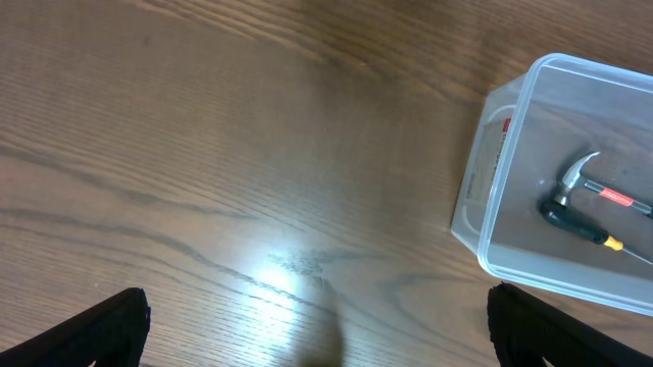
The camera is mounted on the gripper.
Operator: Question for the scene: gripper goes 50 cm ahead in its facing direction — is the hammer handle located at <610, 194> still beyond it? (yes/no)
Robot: no
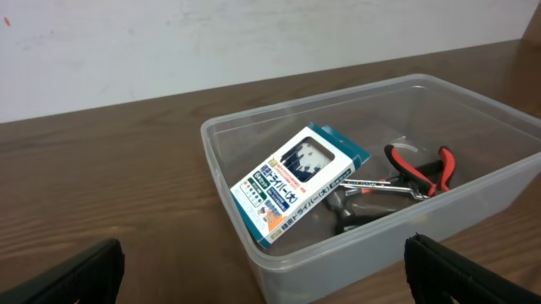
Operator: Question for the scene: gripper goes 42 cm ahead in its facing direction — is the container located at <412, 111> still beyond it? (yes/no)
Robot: no
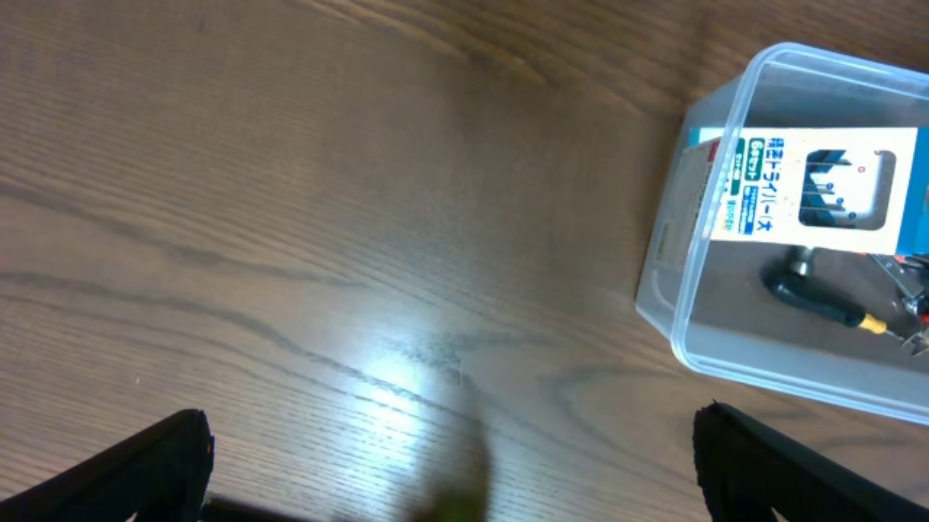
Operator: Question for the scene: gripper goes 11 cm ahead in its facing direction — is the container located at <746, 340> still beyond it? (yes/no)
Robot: yes
